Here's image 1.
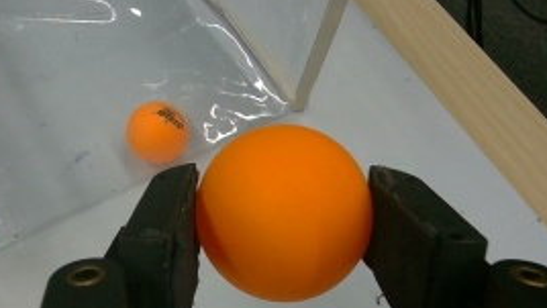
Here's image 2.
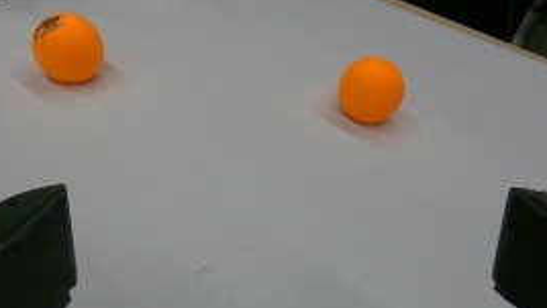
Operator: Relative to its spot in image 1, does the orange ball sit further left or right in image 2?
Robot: left
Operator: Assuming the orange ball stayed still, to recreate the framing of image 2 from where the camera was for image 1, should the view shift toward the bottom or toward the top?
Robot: toward the bottom
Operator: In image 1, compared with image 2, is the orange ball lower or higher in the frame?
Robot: lower
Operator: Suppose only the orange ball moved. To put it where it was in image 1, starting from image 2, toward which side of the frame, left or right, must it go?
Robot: right
